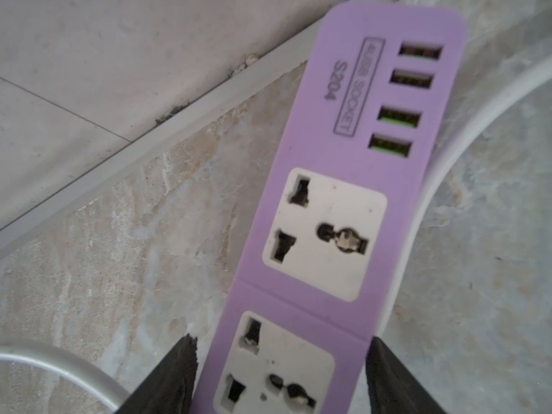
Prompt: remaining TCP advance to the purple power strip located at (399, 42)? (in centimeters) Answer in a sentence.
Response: Along the tool axis, the purple power strip located at (399, 42) sits beyond the tool tip by 3.7 centimeters.

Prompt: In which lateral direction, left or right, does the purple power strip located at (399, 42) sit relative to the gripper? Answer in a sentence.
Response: Aligning the TCP with the purple power strip located at (399, 42) requires a shift to the right.

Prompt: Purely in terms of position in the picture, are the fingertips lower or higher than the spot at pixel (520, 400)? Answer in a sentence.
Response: The fingertips are higher in the picture.

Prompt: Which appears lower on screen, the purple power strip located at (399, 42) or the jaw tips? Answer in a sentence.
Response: The jaw tips are lower in the camera image.

